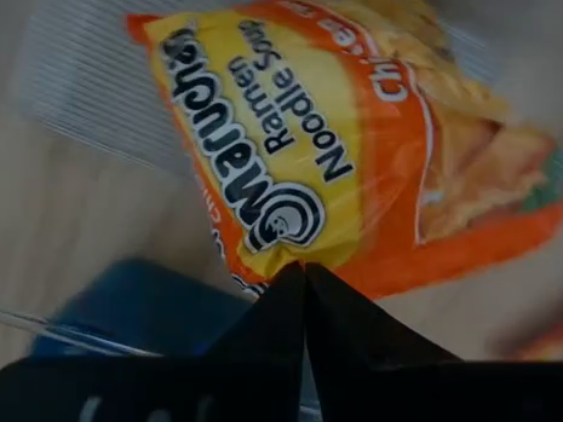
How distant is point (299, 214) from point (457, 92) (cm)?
5.9
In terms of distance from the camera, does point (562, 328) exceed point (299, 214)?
Yes.
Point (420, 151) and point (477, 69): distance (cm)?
10.8
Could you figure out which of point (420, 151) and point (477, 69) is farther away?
point (477, 69)
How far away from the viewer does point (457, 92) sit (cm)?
11.6
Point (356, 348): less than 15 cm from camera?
Yes.
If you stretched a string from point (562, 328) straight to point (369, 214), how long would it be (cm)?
22.4
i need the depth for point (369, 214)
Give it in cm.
11.1
